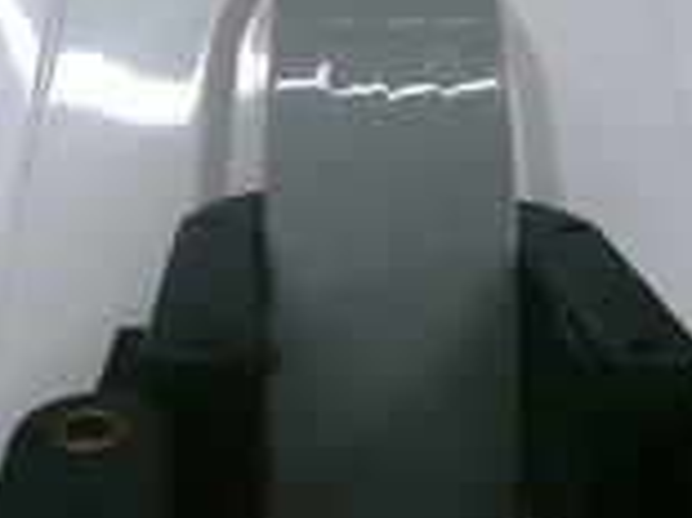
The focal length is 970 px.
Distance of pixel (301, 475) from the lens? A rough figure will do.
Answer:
Estimated at 4 inches.
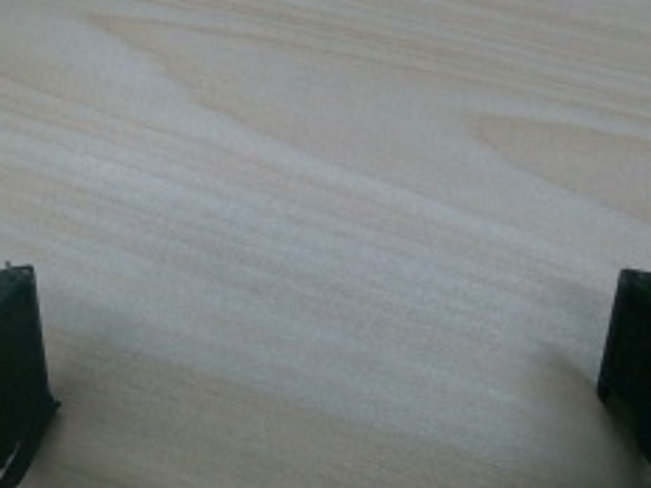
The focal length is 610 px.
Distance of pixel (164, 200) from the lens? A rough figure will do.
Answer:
Estimated at 4 inches.
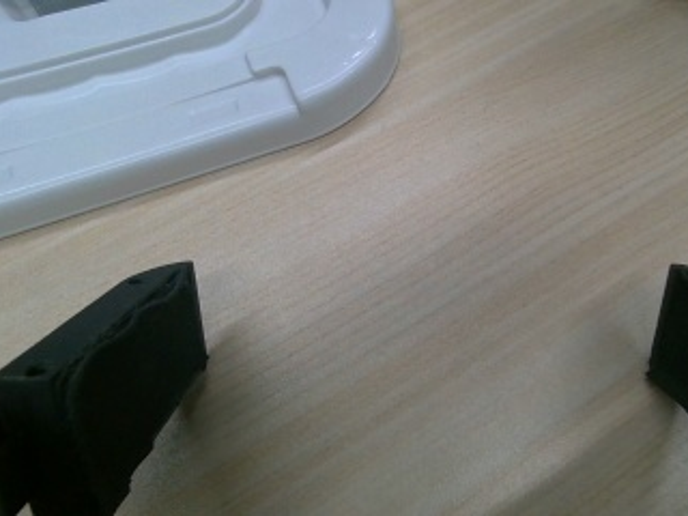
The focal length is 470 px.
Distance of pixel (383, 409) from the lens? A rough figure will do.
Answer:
Estimated at 4 inches.
